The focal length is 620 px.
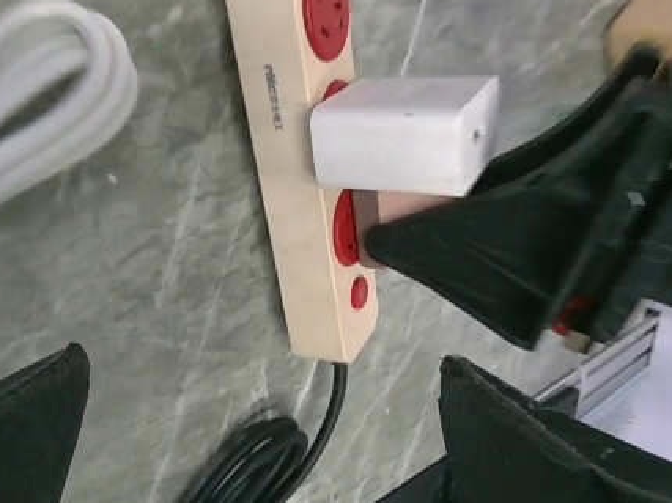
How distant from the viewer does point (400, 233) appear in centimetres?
26.0

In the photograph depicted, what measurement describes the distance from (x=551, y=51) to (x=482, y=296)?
23.8cm

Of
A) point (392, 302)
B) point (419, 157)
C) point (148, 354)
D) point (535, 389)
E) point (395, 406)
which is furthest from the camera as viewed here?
point (535, 389)

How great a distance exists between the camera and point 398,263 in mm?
266

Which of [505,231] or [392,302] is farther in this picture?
[392,302]

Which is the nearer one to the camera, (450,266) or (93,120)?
(93,120)

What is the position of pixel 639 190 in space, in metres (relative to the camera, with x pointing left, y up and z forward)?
(-0.096, 0.019, 0.204)

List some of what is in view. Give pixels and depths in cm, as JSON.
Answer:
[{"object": "white USB charger", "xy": [403, 134], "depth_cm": 21.4}]

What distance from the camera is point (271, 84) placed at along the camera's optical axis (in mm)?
239

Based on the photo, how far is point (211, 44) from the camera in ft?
0.810

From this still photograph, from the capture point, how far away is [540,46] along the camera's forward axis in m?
0.410

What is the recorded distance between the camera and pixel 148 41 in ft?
0.749

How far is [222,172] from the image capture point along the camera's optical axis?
0.266 metres

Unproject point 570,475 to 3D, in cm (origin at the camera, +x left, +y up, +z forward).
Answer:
(-3.1, -3.0, 8.2)

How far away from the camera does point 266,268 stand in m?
0.297

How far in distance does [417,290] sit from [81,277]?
0.218 m

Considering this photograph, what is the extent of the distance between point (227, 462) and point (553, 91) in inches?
12.71

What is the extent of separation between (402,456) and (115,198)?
0.289m
